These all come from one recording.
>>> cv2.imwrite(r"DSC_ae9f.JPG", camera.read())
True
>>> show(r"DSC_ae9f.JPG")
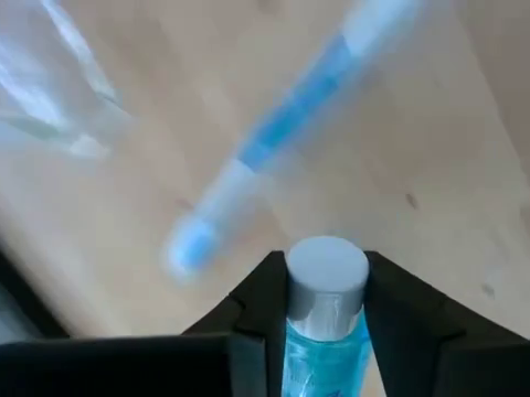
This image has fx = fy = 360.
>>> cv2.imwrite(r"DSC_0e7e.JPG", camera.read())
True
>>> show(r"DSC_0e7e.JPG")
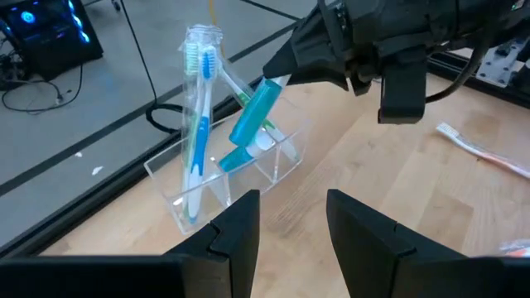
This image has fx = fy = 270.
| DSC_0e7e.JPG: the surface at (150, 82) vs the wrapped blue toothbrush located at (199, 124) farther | The surface at (150, 82). |
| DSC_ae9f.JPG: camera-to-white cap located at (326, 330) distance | 94 mm. |
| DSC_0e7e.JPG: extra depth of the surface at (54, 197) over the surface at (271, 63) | 989 mm. |
